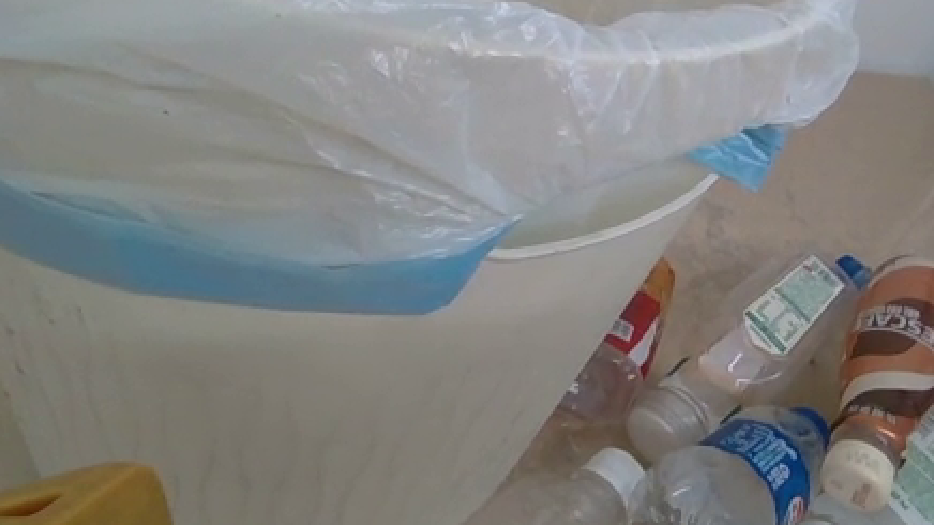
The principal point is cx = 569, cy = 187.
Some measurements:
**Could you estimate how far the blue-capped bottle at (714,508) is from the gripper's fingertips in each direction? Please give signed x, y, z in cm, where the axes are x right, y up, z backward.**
6.2, -10.5, -26.8

